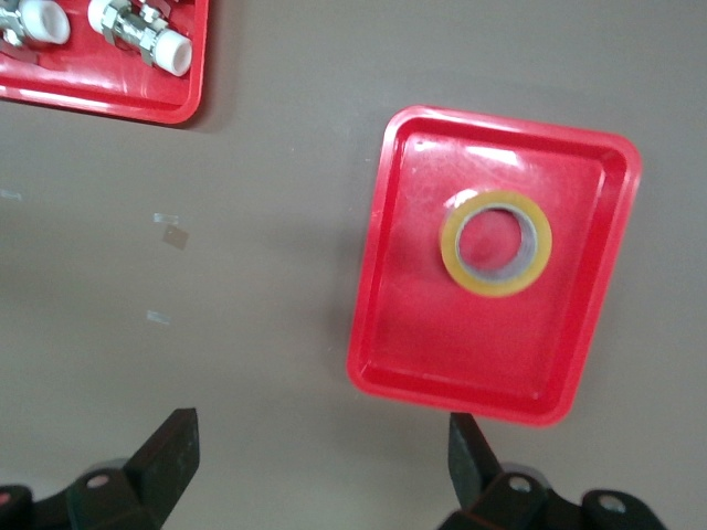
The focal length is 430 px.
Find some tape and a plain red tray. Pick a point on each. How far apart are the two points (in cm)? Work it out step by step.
Tape: pixel (521, 271), depth ≈ 46.3 cm
Plain red tray: pixel (433, 342), depth ≈ 52.1 cm
Offset across the image ≈ 12.3 cm
Depth offset = 52.1 - 46.3 = 5.8 cm
Straight-line distance = sqrt(offset across the image^2 + depth offset^2) = sqrt(12.3^2 + 5.8^2) = 13.6 cm
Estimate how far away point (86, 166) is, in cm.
52.4
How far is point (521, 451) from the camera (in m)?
0.537
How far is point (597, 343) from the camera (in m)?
0.500
